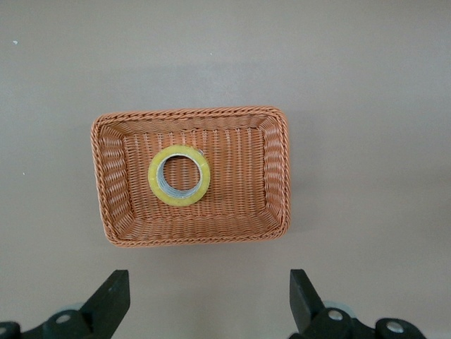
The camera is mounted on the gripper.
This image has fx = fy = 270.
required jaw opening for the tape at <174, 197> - 0.113 meters
